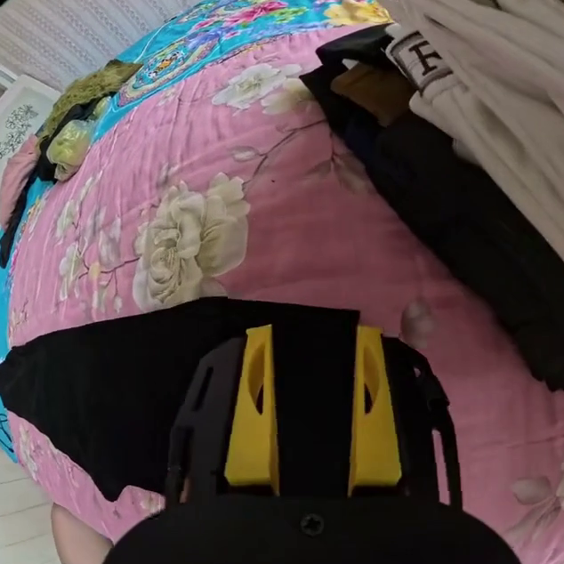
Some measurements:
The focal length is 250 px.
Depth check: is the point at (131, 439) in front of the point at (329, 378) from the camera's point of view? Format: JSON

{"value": false}

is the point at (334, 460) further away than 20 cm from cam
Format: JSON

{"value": false}

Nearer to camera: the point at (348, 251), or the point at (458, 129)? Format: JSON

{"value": "point at (458, 129)"}

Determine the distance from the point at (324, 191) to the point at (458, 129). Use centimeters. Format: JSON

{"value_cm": 12.4}

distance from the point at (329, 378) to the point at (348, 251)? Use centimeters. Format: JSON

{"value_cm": 9.5}

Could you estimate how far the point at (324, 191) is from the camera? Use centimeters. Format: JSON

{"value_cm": 20.6}

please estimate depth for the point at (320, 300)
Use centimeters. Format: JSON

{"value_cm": 18.0}

